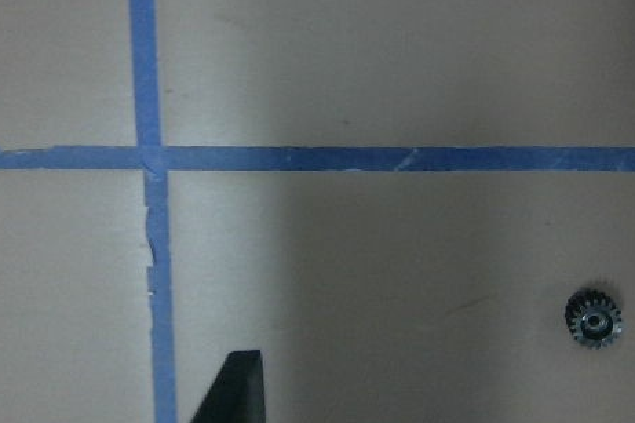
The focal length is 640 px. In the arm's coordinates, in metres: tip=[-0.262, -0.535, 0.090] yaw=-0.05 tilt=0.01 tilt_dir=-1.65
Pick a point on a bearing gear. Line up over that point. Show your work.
Bearing gear: at (595, 323)
Spot straight below the gripper: (436, 239)
Error right in the picture: about 0.066 m
Error up in the picture: about -0.038 m
Picture right, in the arm's axes = (cos(yaw), sin(yaw)) = (cos(-0.05), sin(-0.05)) = (0.999, -0.050)
Picture up, in the arm's axes = (-sin(yaw), cos(yaw)) = (0.050, 0.999)
Move = error right * picture right + error up * picture up = 0.066 * (0.999, -0.050) + (-0.038) * (0.050, 0.999) = (0.064, -0.041) m
Goal = tip + move = (-0.262, -0.535) + (0.064, -0.041) = (-0.198, -0.576) m
Distance to move = sqrt(0.064^2 + (-0.041)^2) = 0.076 m
Already lined up (within 0.02 m)? 0.076 >= 0.02, so no
